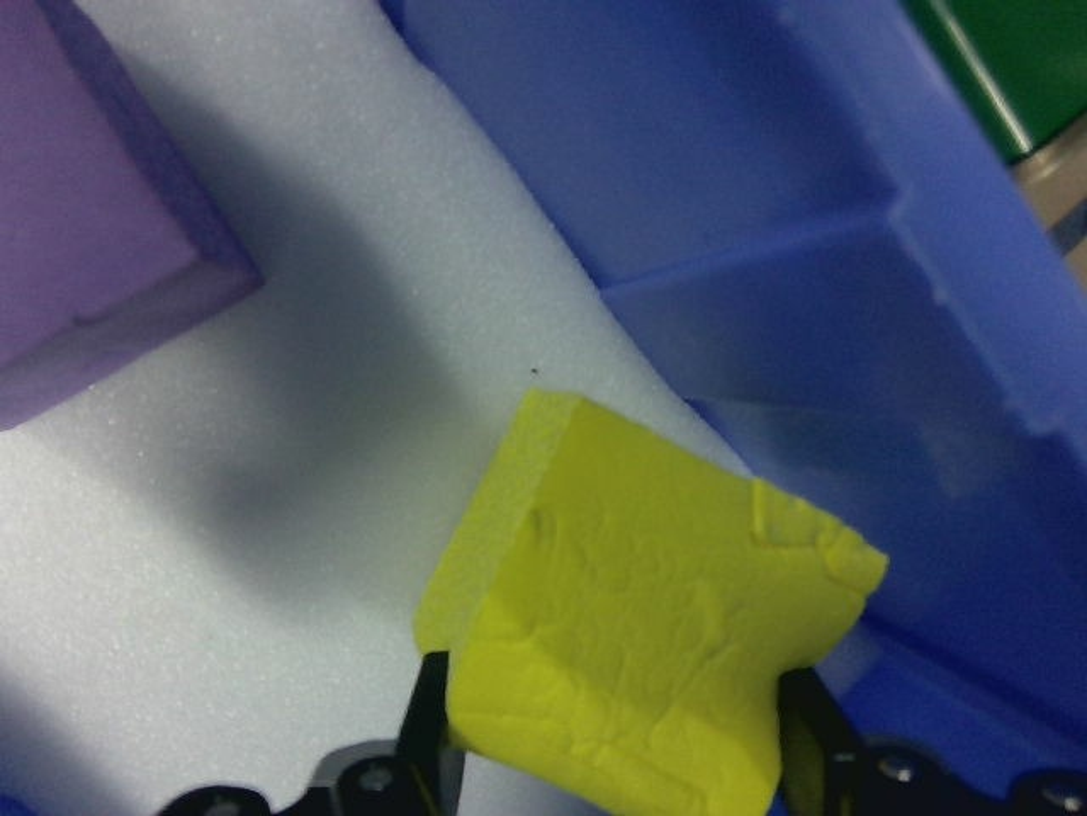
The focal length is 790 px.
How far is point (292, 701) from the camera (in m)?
0.175
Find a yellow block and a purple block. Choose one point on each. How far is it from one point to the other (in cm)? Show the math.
Yellow block: pixel (629, 590), depth ≈ 12.8 cm
Purple block: pixel (119, 254), depth ≈ 10.7 cm
Difference in the image plane ≈ 8.8 cm
Depth difference = 12.8 − 10.7 = 2.1 cm
Straight-line distance = √(difference in the image plane² + depth difference²) = √(8.8² + 2.1²) = 9.0 cm
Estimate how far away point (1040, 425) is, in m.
0.084
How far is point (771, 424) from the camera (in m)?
0.151
